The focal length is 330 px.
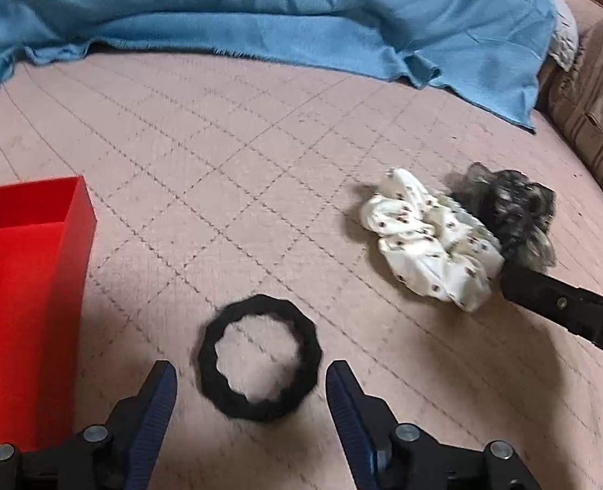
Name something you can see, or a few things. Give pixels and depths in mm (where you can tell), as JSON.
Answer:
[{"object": "black hair tie", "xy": [258, 356]}, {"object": "dark sheer scrunchie", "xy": [511, 214], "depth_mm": 196}, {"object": "white printed scrunchie", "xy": [432, 241], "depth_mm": 181}, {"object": "blue blanket", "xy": [245, 0], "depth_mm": 310}, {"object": "red box", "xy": [82, 222], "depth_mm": 138}]

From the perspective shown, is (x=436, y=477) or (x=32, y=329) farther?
(x=32, y=329)

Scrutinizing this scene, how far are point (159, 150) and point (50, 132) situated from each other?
0.105 meters

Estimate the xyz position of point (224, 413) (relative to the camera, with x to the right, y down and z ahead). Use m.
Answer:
(-0.031, 0.069, 0.122)

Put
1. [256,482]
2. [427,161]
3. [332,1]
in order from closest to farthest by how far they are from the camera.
[256,482] → [427,161] → [332,1]

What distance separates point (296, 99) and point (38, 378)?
10.87 inches

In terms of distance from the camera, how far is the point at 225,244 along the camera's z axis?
0.564 ft

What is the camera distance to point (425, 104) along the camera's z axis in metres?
0.343

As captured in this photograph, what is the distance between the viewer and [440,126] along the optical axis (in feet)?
1.039

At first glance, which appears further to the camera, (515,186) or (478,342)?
(515,186)

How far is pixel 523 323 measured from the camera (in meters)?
0.193

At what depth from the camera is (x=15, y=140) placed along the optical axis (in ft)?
0.617

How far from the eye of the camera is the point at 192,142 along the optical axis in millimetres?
215

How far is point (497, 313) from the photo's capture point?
0.630ft

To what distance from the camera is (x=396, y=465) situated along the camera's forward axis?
6.4 centimetres

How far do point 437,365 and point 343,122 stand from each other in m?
0.202

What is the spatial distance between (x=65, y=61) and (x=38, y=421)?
395 millimetres

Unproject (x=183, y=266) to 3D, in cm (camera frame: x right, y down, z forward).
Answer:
(-5.8, 1.0, 15.8)
